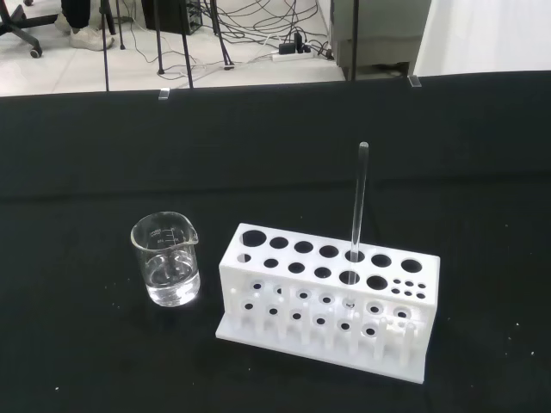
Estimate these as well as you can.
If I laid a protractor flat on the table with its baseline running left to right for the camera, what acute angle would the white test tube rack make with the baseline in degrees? Roughly 17 degrees
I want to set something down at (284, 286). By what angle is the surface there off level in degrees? Roughly 88 degrees
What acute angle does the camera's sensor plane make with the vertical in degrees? Roughly 40 degrees
